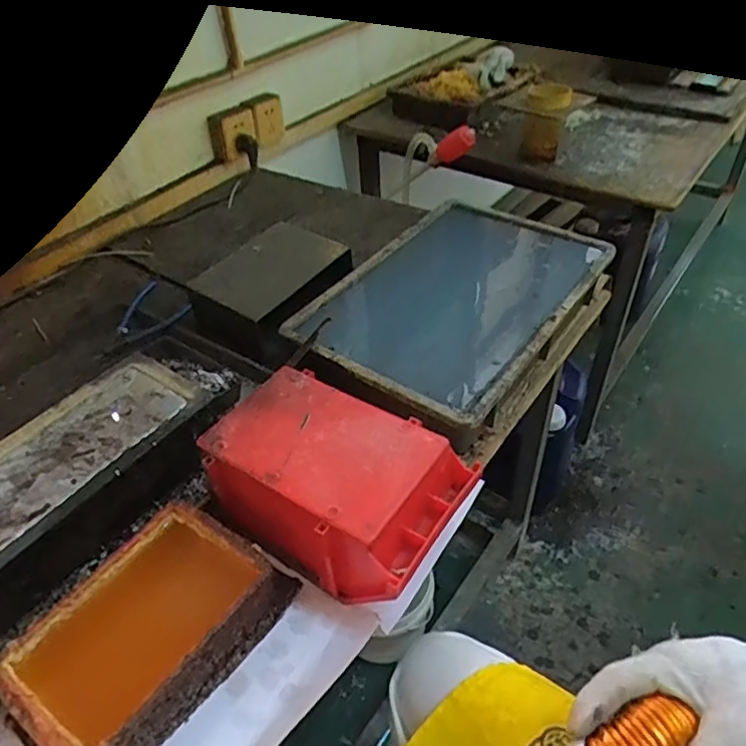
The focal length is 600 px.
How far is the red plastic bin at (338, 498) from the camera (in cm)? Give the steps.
Edge pixels: (232, 408), (430, 549)
Actual size ≈ 23.9 cm
Size in the image = √((430 - 232)² + (549 - 408)²) = 243 px
Depth = focal length · actual size / size in the image = 600 · 23.9 / 243 = 59.0 cm
